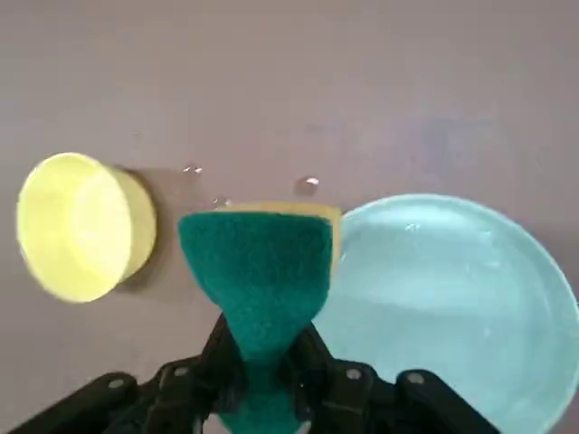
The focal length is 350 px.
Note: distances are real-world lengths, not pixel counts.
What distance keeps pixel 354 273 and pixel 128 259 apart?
173mm

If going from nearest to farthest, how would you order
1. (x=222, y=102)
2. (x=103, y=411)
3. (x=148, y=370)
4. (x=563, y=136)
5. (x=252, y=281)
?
(x=103, y=411) → (x=252, y=281) → (x=563, y=136) → (x=222, y=102) → (x=148, y=370)

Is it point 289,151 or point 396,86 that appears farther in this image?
point 289,151

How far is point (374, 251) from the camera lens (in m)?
0.25

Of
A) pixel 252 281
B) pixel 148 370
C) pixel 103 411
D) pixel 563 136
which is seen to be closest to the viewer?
pixel 103 411

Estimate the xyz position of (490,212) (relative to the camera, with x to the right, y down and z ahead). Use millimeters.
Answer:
(124, -5, 218)

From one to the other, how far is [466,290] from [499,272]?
0.078ft

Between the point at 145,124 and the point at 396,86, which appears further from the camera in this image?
the point at 145,124

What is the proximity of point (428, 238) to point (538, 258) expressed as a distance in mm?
65

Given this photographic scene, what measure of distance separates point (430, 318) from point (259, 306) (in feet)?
0.56

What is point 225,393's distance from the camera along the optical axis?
0.355 ft

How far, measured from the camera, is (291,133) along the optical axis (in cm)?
26.4

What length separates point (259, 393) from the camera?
11.9 cm

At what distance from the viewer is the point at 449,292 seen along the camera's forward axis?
237 millimetres

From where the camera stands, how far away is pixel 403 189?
9.59 inches

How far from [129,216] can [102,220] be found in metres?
0.07

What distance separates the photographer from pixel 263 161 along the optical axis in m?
0.27

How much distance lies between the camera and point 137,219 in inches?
10.71

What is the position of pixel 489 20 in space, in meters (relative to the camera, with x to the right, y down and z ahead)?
(0.125, -0.127, 0.219)

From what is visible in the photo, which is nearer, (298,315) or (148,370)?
(298,315)

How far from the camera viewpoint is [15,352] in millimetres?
374

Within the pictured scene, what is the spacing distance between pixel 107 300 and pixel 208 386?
27.4 centimetres

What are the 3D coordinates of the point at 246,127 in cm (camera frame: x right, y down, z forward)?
(-3.6, -7.3, 27.4)
